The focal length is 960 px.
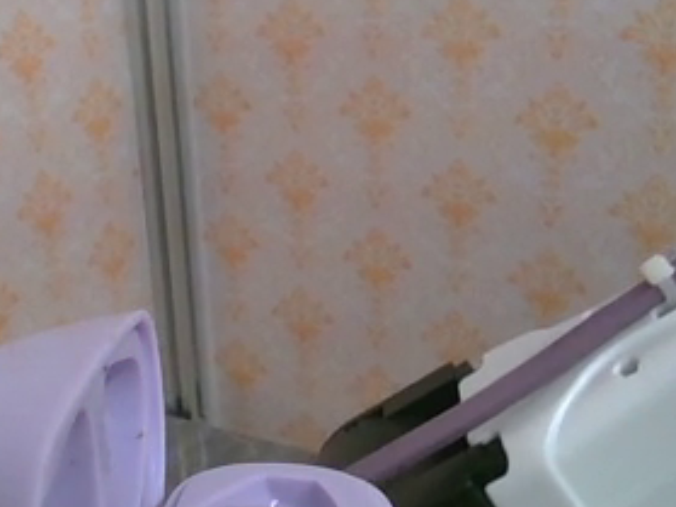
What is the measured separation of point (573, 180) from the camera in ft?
2.31

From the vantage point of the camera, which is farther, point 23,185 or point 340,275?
point 340,275

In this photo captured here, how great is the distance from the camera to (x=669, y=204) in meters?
0.68

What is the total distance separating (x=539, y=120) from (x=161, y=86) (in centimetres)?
31.8

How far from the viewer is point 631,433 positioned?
219mm

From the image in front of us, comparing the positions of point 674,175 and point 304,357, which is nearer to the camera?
point 674,175

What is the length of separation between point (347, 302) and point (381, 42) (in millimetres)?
222

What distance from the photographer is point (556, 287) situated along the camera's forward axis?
2.411 feet

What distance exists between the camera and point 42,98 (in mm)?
726

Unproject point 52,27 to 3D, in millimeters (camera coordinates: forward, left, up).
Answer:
(724, 222, 175)

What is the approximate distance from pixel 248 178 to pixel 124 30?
6.45 inches

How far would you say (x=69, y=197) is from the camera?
0.77 metres

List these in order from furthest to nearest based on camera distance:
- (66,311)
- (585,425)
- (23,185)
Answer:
1. (66,311)
2. (23,185)
3. (585,425)

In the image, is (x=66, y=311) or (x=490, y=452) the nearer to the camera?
(x=490, y=452)

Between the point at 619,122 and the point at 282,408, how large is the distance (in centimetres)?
40.4

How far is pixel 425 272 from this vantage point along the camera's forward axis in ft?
2.56

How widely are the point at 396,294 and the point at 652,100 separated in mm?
254

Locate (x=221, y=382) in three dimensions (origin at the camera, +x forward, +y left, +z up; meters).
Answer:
(0.918, 0.114, -0.125)

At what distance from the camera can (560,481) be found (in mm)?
219

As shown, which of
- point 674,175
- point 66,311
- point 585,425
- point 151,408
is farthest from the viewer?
point 66,311

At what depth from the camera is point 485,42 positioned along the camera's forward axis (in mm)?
701

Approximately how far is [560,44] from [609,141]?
7.6 cm

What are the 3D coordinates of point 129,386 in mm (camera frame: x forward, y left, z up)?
(82, 18, -12)
